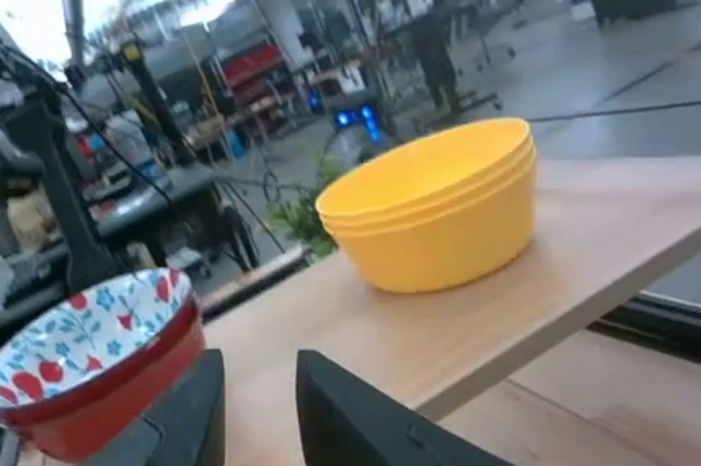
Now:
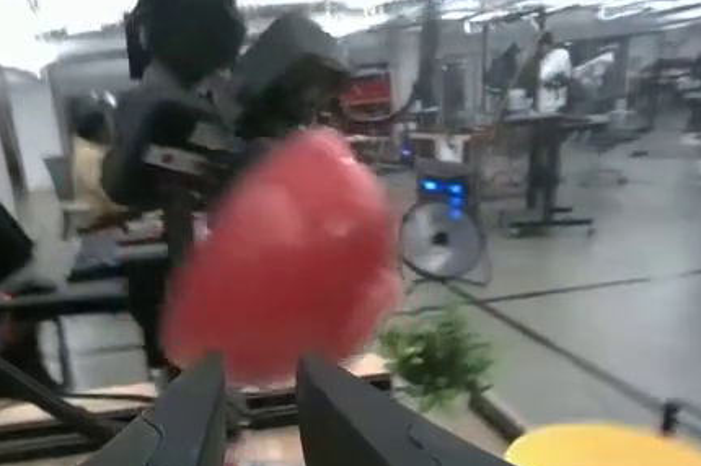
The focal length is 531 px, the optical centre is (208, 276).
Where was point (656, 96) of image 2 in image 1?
out of view
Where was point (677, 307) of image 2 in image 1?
[595, 140]
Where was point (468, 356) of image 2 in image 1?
hidden
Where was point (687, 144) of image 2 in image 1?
[556, 0]
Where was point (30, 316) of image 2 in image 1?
out of view
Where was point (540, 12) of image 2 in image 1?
out of view
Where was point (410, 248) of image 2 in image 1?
hidden
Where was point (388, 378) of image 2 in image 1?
[303, 257]
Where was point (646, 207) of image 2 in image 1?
[541, 67]
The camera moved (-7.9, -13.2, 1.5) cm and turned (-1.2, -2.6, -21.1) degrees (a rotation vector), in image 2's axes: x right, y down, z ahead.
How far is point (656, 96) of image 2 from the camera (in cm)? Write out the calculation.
Match in image 1: out of view, so can't triangulate
Estimated depth ≈ 412.5 cm
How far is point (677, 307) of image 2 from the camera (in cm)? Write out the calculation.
Match in image 1: (595, 140)
Lens distortion: small
Without the rotation = (595, 140) rotated by (1.2, 2.6, 21.1) degrees = (660, 282)
Disparity in y = 282 − 307 = -25 px
Pixels from centre = 282 − 276 = 6 px
Depth = (focal length × move down − pixels from centre × move ahead) ÷ disparity = (531 × (-13.2) − 6 × 1.5) ÷ (-25) = (-7009.2 − 9) ÷ (-25) = -7018.2 ÷ (-25) = 280.7 cm
